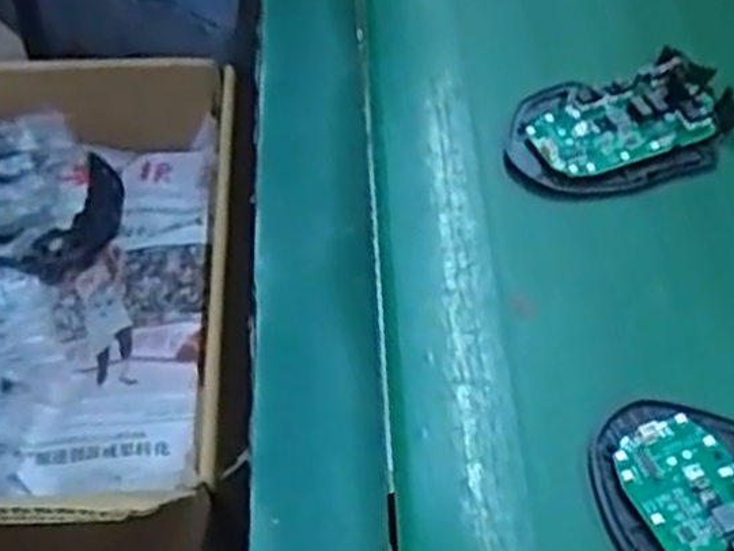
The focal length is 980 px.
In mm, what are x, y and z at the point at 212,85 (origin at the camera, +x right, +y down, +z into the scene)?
(-116, -143, 755)

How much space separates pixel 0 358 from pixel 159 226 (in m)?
0.172

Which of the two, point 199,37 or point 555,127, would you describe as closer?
point 555,127

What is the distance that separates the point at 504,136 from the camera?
1.601 feet

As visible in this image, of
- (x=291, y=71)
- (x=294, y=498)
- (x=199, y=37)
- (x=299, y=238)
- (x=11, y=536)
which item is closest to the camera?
(x=294, y=498)

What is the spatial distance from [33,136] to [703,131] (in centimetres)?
50.3

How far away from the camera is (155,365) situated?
2.149 ft

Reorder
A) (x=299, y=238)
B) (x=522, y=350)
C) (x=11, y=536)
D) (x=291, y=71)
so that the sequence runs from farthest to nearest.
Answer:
(x=11, y=536)
(x=291, y=71)
(x=299, y=238)
(x=522, y=350)

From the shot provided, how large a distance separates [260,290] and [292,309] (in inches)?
0.72

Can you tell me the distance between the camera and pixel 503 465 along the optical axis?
14.70 inches

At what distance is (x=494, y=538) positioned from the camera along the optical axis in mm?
354

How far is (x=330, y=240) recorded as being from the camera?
44.6cm

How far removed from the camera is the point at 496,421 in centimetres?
38.5

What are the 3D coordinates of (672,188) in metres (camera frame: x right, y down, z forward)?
(0.143, -0.040, 0.467)

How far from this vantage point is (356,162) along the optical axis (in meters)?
0.478

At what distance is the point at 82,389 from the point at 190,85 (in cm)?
24.9

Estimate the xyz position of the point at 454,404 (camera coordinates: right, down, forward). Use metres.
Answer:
(0.035, 0.051, 0.387)

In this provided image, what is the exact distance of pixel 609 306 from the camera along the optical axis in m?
0.419

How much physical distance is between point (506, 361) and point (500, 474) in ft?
0.176

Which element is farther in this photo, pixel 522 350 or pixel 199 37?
pixel 199 37

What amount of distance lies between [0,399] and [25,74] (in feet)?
0.853

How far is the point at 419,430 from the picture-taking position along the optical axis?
38.0 centimetres

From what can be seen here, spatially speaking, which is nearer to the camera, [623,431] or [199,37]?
[623,431]
